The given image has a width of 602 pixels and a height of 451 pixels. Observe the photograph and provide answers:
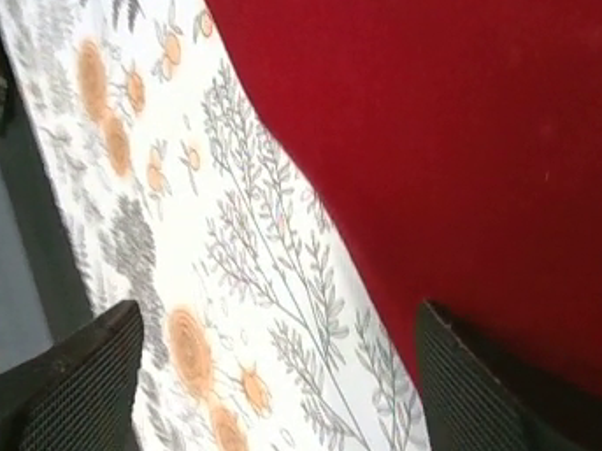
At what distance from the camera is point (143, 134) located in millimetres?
301

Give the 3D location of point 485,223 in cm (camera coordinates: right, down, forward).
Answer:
(3.7, 0.0, 14.0)

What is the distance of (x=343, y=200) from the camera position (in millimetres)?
179

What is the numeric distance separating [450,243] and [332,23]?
2.38 inches

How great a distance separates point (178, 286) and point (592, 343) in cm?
20.1

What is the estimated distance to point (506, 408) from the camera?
0.091 metres

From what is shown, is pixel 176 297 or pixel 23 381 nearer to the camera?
pixel 23 381

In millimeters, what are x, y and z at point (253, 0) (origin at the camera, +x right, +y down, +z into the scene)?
(-13, -64, 195)

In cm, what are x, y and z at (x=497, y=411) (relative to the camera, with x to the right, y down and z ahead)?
(2.7, 2.6, 9.5)

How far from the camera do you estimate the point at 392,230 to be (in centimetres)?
16.4

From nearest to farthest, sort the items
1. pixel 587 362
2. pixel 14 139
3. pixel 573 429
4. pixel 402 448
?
1. pixel 573 429
2. pixel 587 362
3. pixel 402 448
4. pixel 14 139

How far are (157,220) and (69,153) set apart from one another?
12.1 cm

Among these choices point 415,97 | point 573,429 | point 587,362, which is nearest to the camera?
point 573,429

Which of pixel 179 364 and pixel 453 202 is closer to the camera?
pixel 453 202

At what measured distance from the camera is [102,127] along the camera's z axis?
34.2 cm

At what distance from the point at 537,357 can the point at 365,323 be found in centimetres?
6.4

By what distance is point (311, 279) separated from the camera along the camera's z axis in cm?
21.1

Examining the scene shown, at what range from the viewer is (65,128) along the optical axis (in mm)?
393

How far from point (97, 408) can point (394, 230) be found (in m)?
0.080

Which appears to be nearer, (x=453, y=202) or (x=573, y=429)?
(x=573, y=429)

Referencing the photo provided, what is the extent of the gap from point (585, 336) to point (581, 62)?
1.92 inches

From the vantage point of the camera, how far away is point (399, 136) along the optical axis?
15.5cm

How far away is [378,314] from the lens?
18.7cm
